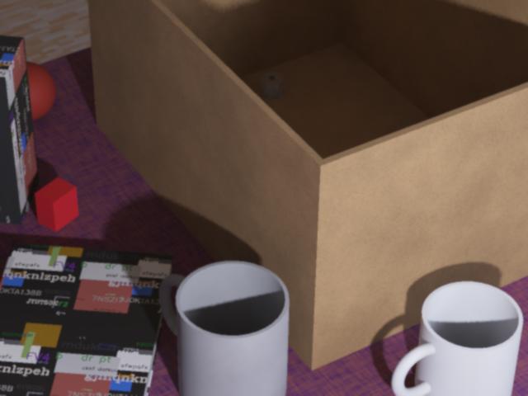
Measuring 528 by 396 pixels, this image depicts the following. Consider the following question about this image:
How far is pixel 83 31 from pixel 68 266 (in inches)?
66.02

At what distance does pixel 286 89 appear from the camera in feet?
5.362

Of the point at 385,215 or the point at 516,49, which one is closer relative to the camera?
the point at 385,215

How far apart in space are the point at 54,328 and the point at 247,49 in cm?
43.0

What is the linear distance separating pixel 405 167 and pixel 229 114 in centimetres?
15.8

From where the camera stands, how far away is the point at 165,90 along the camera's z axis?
1.401 meters

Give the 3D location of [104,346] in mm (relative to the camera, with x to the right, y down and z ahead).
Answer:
(-134, 124, 1319)

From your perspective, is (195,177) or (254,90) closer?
(195,177)

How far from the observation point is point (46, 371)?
129.6 cm

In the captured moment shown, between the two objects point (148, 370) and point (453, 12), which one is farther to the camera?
point (453, 12)

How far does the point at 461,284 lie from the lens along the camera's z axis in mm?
1294

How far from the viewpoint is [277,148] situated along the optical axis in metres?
1.241

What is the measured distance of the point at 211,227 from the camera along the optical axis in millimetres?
1413

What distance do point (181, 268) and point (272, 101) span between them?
0.268m

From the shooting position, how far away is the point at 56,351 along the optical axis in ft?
4.310

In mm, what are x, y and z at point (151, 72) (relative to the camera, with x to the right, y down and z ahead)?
(-101, -113, 1415)

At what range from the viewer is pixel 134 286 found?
1.376 m
